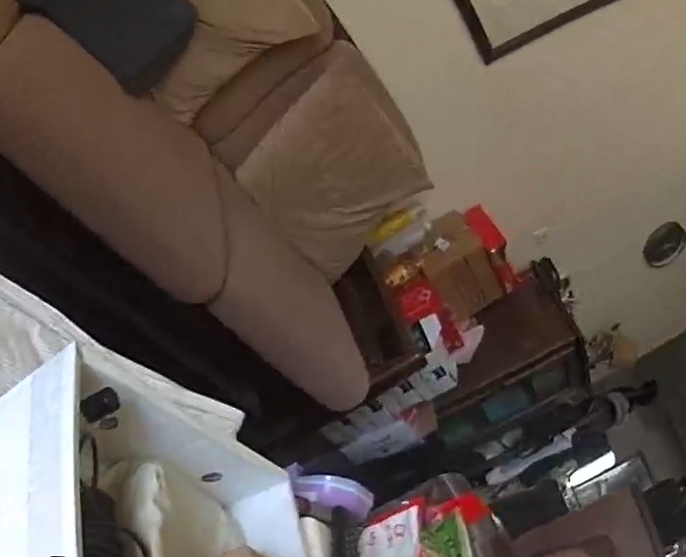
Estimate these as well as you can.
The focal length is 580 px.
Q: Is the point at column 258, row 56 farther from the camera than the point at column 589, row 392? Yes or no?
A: no
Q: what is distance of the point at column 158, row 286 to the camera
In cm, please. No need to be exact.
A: 109 cm
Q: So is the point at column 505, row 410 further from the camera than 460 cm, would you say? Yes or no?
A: no
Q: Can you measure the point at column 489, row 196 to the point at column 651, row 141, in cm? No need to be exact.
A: 92 cm
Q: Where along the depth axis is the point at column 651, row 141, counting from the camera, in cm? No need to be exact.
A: 240 cm
